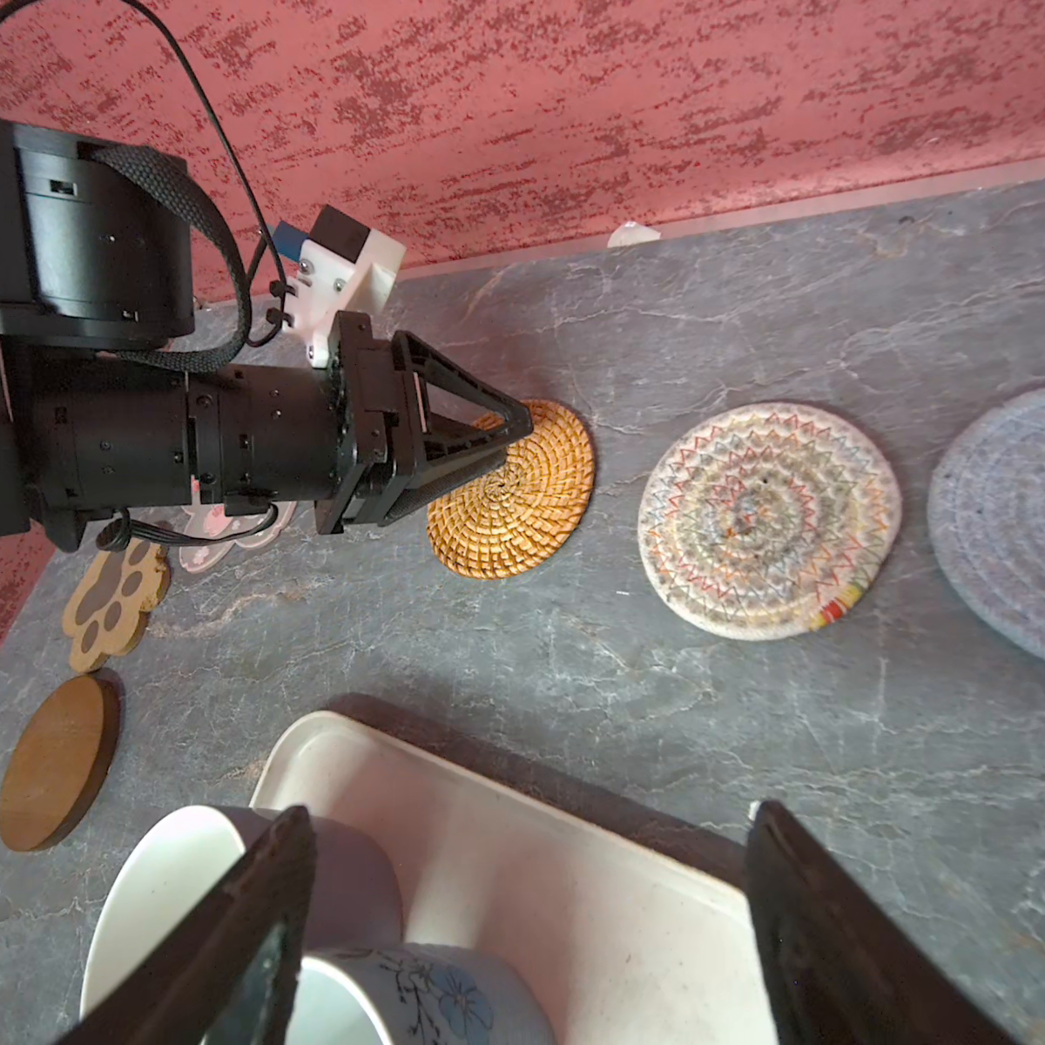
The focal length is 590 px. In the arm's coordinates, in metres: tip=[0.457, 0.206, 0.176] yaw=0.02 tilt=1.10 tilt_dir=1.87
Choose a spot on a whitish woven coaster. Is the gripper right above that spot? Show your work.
Whitish woven coaster: pixel (767, 520)
Where the gripper would land: (719, 874)
Offset right in the image ≈ 0.044 m
Offset up in the image ≈ 0.123 m
Image right, in the arm's axes = (cos(yaw), sin(yaw)) = (cos(0.02), sin(0.02)) = (1.000, 0.020)
Image up, in the arm's axes = (-sin(yaw), cos(yaw)) = (-0.020, 1.000)
Move = offset right · image right + offset up · image up = 0.044 · (1.000, 0.020) + 0.123 · (-0.020, 1.000) = (0.042, 0.124) m
New position = tip + move = (0.457, 0.206) + (0.042, 0.124) = (0.499, 0.330) m
Distance to move = √(0.042² + 0.124²) = 0.131 m
Lined up (within 0.02 m)? 0.131 ≥ 0.02, so no
